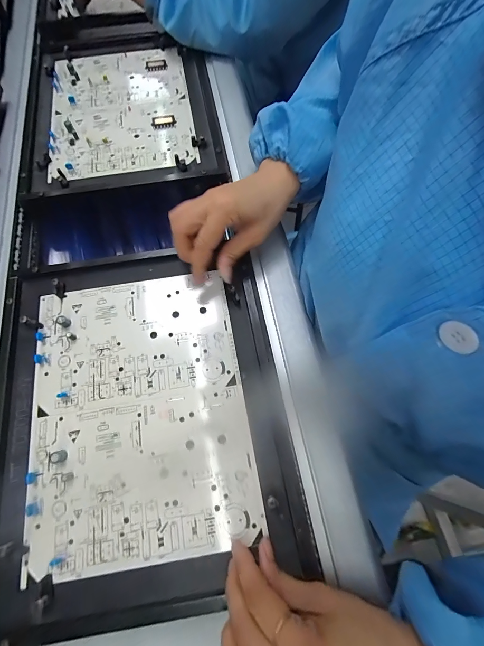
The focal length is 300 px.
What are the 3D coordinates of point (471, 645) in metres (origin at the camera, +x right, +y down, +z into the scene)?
(0.121, 0.172, 0.182)

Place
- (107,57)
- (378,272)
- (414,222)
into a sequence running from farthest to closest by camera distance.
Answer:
(107,57) > (378,272) > (414,222)

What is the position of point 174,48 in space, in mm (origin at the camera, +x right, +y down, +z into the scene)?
(-116, -473, 470)

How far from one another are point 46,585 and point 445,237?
0.38m

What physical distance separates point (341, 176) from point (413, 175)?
0.150 feet

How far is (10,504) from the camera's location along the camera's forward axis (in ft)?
0.83

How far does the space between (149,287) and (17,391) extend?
0.555 ft

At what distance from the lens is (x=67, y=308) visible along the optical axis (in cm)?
31.5

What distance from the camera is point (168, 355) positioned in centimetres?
30.7

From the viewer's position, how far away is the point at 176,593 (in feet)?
0.81

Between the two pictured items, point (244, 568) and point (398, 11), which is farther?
point (244, 568)

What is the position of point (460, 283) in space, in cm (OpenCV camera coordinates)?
(12.1, -2.3, 17.5)

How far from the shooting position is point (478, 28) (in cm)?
14.2

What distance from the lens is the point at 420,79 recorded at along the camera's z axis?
167mm

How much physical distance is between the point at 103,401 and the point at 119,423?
2.8 centimetres

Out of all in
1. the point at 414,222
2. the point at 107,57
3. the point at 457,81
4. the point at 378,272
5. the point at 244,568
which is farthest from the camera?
the point at 107,57

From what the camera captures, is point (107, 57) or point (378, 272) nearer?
point (378, 272)

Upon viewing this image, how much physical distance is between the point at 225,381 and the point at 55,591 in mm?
216

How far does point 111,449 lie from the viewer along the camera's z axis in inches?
10.88

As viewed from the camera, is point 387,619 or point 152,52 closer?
point 387,619

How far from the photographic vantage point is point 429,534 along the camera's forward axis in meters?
0.98

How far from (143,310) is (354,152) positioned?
0.24 m

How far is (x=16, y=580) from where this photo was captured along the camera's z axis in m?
0.24
